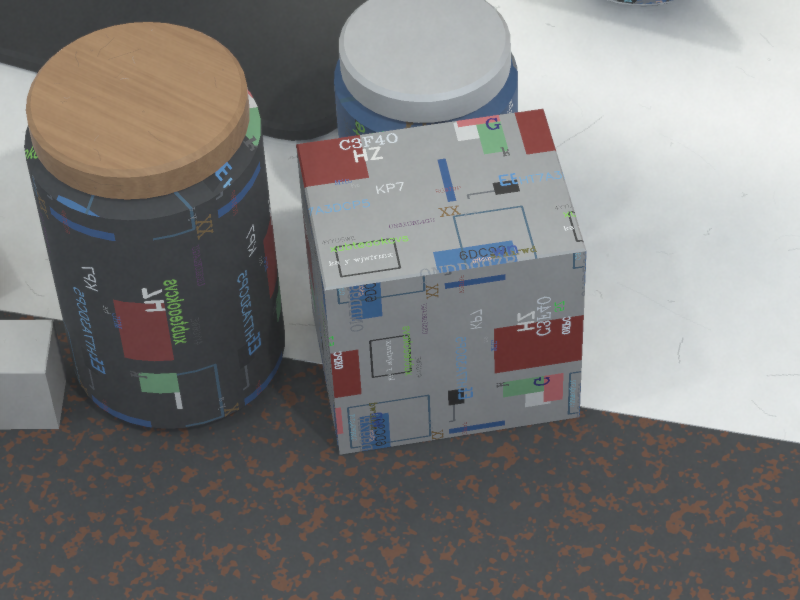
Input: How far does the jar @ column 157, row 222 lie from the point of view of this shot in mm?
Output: Looking through the camera, the jar @ column 157, row 222 is about 794 mm away.
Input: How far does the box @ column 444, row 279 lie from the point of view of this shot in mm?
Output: Looking through the camera, the box @ column 444, row 279 is about 811 mm away.
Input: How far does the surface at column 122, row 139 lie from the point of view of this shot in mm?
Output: Looking through the camera, the surface at column 122, row 139 is about 790 mm away.
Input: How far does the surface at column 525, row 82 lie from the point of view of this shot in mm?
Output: Looking through the camera, the surface at column 525, row 82 is about 1012 mm away.
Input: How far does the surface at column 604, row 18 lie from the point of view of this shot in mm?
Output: Looking through the camera, the surface at column 604, row 18 is about 1037 mm away.
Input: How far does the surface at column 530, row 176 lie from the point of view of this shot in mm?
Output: Looking through the camera, the surface at column 530, row 176 is about 836 mm away.
